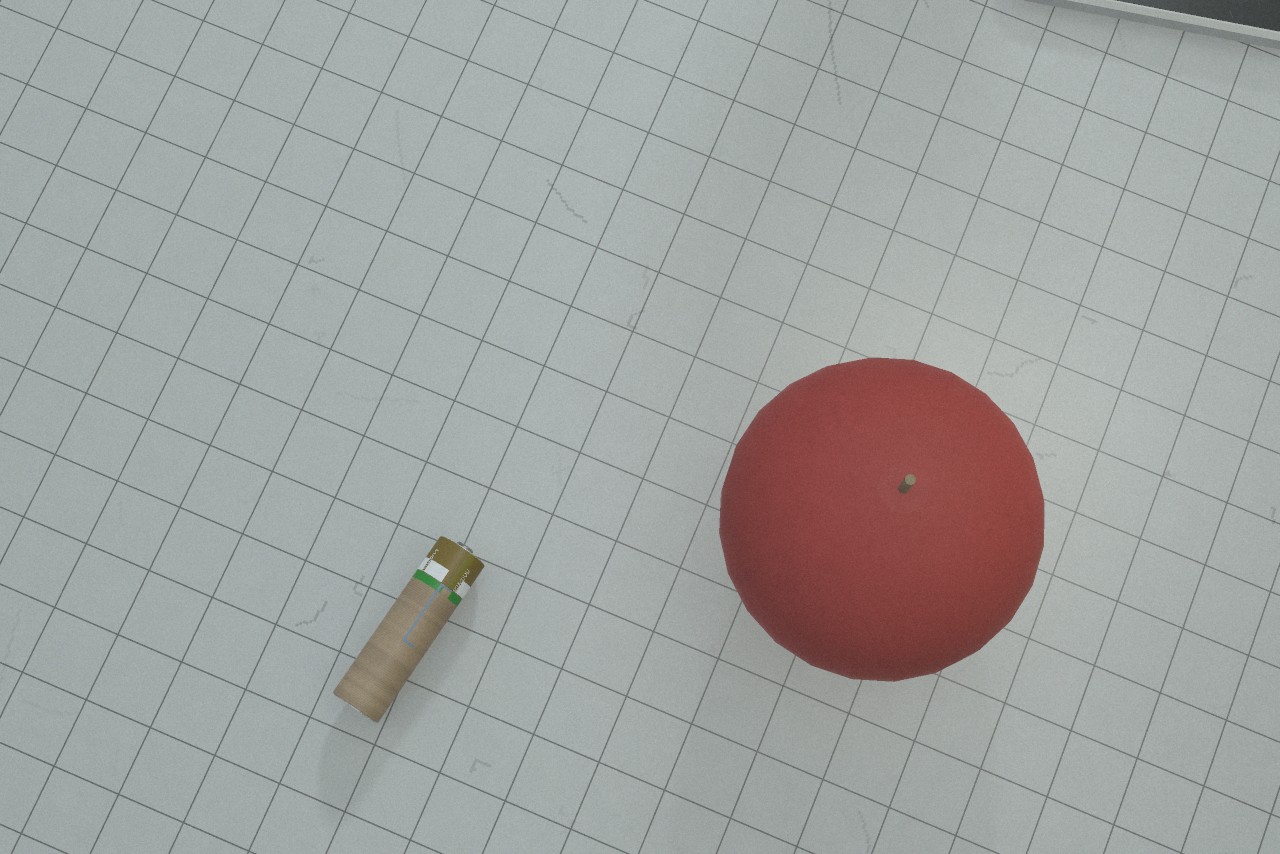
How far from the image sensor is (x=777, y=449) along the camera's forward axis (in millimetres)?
458

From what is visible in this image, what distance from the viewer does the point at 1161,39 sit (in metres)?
0.554

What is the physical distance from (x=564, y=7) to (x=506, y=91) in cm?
3.1

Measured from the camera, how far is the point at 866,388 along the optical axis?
1.504 feet

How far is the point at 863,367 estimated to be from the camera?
1.535ft

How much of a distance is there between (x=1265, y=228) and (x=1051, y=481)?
0.321 ft

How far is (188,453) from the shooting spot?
0.519 metres

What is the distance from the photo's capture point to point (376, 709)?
1.617ft

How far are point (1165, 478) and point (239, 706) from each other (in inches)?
10.14

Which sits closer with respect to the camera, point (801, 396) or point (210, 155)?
point (801, 396)

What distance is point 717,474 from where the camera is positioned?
20.51 inches

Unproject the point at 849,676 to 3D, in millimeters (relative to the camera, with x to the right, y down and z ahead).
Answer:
(52, 62, 473)

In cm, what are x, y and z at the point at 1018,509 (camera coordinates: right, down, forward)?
(9.0, 2.0, 45.4)

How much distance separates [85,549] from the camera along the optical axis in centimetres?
51.3

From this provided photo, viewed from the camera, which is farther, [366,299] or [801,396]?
[366,299]

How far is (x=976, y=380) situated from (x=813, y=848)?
0.135m

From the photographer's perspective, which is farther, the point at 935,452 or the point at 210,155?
the point at 210,155

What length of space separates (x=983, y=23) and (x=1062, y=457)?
0.130m

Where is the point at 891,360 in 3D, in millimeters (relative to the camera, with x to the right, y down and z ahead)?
(62, -16, 473)

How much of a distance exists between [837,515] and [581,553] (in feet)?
0.310

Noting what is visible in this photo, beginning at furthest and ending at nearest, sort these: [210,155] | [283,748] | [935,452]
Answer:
[210,155] > [283,748] > [935,452]

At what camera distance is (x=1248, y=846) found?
1.642 ft

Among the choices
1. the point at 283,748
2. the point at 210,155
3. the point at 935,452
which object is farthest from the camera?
the point at 210,155
